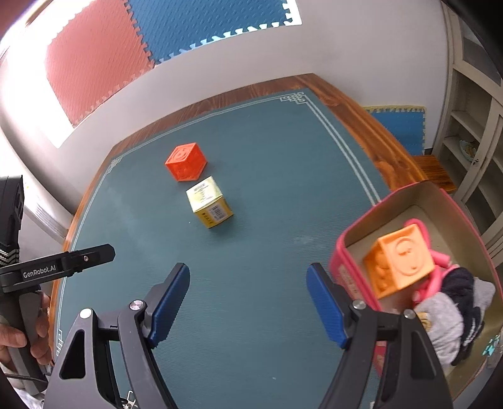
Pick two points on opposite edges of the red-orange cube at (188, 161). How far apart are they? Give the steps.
Real size: about 7.3 cm
Edges: (171, 173), (202, 152)
Size in pixels = sqrt((202 - 171)^2 + (173 - 152)^2) = 37 px
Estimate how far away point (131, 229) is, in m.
0.344
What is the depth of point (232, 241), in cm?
26.4
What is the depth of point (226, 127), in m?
0.453
